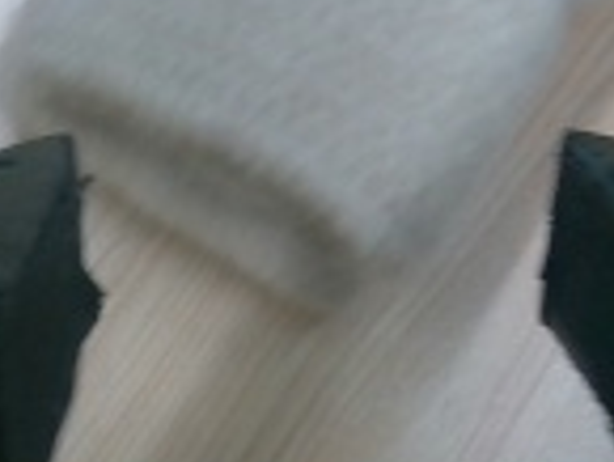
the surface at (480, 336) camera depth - 16.3 cm
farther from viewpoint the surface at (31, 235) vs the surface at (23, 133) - The surface at (23, 133)
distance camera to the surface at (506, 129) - 16.1 cm
